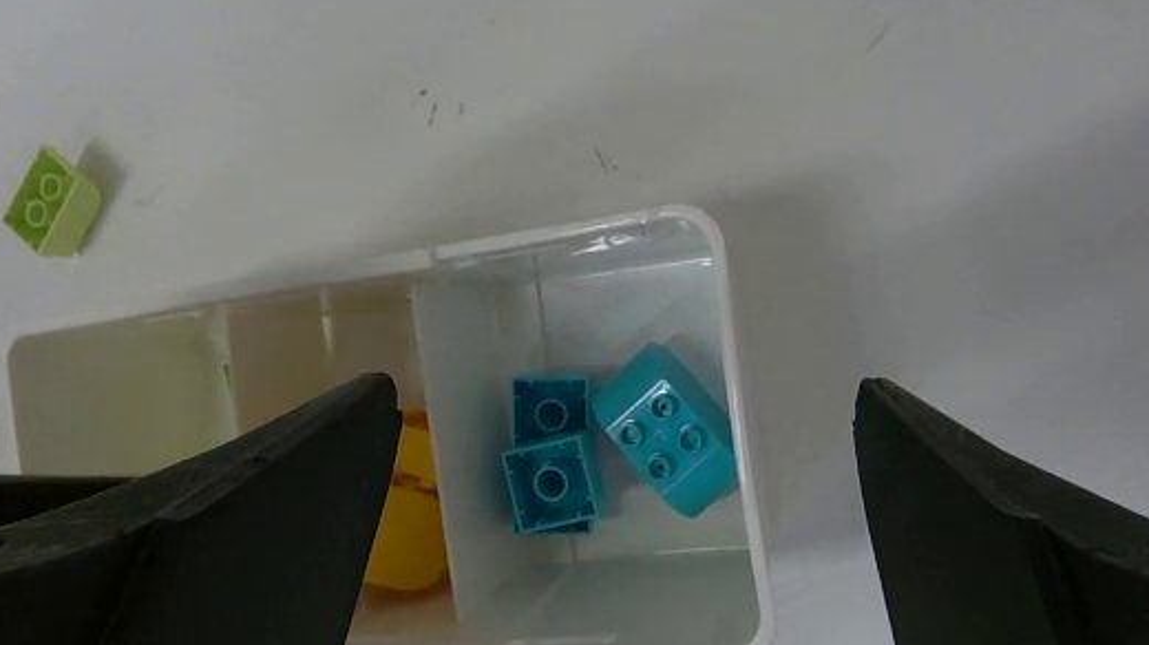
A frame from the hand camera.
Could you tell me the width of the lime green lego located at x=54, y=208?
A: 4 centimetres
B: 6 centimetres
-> A
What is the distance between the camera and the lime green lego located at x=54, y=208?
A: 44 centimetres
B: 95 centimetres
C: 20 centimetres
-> A
